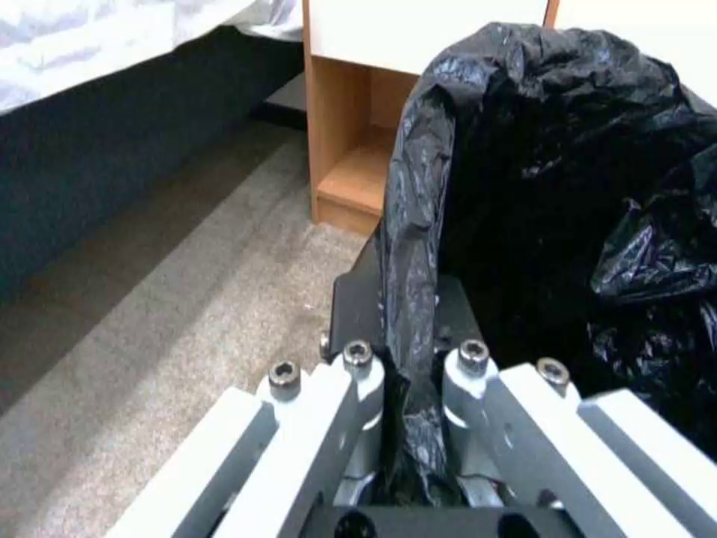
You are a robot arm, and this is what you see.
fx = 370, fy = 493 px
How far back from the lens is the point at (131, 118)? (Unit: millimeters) 479 millimeters.
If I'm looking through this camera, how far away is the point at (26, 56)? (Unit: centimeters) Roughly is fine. 32 centimeters.
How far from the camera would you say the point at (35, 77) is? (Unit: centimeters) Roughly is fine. 33 centimeters.
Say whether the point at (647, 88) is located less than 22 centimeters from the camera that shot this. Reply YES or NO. YES.
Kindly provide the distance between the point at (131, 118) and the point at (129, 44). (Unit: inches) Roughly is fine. 4 inches.
